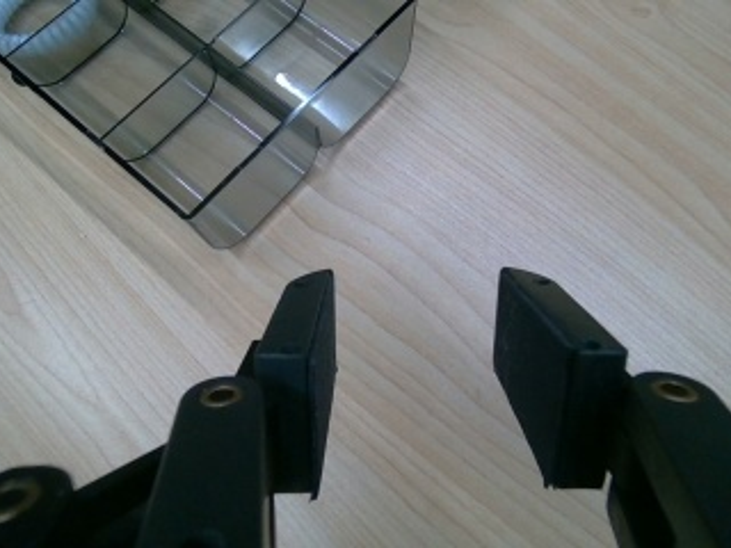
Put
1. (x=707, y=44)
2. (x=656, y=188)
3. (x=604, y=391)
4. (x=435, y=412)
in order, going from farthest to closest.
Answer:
(x=707, y=44) → (x=656, y=188) → (x=435, y=412) → (x=604, y=391)

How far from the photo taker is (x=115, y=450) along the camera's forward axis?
18.6cm

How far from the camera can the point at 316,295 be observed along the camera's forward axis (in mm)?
93

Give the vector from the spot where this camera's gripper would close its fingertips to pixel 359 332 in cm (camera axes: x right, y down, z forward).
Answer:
(-1.3, 1.7, 8.6)

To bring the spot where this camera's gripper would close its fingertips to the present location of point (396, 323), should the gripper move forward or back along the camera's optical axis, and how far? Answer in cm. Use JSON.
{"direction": "forward", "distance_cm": 8.6}

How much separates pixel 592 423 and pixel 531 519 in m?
0.127

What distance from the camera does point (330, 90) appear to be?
0.185 m

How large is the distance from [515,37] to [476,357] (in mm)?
156

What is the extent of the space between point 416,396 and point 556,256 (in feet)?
0.270

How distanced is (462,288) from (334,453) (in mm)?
81

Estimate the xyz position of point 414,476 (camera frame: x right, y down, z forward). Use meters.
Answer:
(0.018, 0.075, 0.182)

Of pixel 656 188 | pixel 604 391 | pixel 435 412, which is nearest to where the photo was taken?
pixel 604 391

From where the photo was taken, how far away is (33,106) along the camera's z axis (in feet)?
0.751

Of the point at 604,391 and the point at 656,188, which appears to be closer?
the point at 604,391

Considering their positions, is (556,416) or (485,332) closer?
(556,416)

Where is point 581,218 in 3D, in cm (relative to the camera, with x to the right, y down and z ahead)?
(9.3, -2.4, 21.1)

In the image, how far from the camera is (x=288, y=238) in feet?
0.686

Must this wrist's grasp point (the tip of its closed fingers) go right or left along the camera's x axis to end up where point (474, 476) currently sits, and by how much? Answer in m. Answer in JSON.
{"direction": "right", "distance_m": 0.029}

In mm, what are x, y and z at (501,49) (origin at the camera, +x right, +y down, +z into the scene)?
(65, -108, 235)

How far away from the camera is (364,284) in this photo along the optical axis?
0.203 m

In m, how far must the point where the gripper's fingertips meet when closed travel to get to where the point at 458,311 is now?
0.092

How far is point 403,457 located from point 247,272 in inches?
3.74

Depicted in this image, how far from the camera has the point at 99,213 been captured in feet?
0.699

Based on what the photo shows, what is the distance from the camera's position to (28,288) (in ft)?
0.669

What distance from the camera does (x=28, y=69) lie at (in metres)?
0.224

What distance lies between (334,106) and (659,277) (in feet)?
0.494

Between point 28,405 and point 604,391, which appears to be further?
point 28,405
